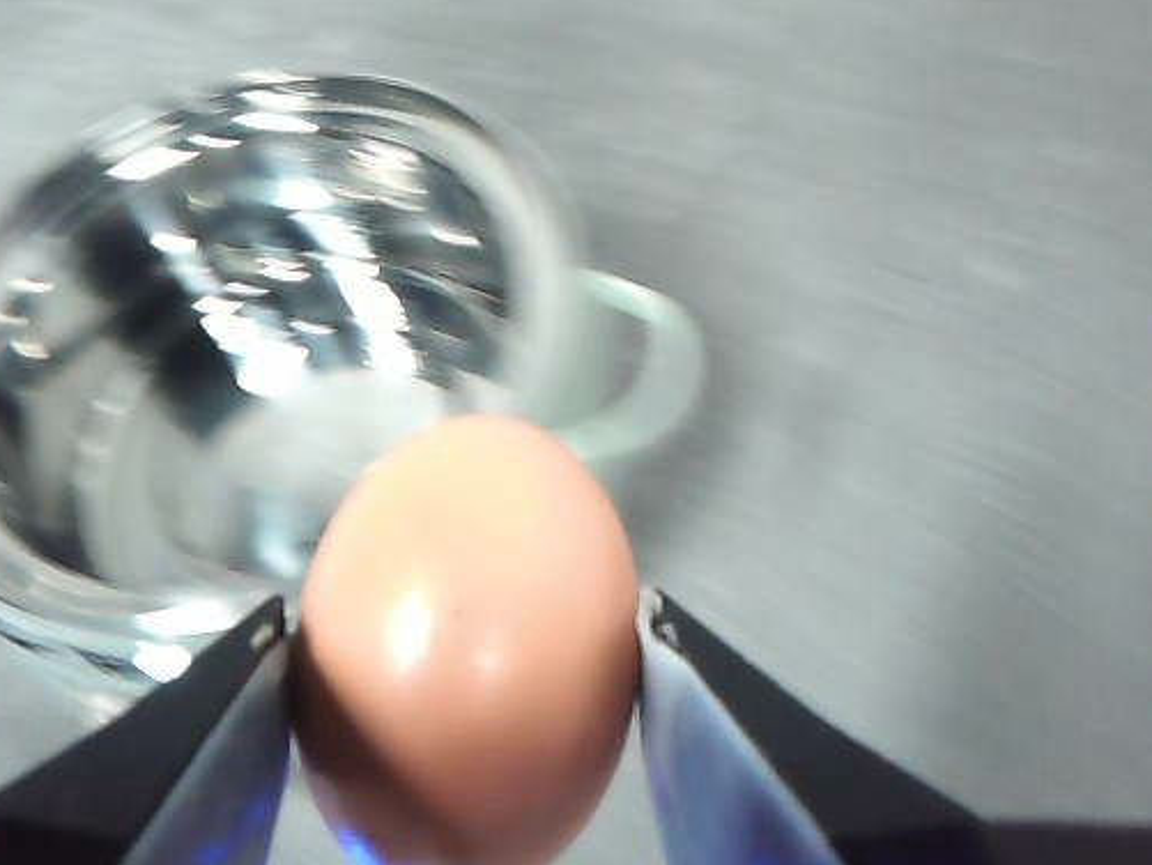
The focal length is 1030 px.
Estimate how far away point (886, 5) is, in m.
0.572
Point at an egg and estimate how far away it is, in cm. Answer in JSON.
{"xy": [465, 645], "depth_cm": 10.7}
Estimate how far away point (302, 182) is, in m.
0.414
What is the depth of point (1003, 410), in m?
0.421
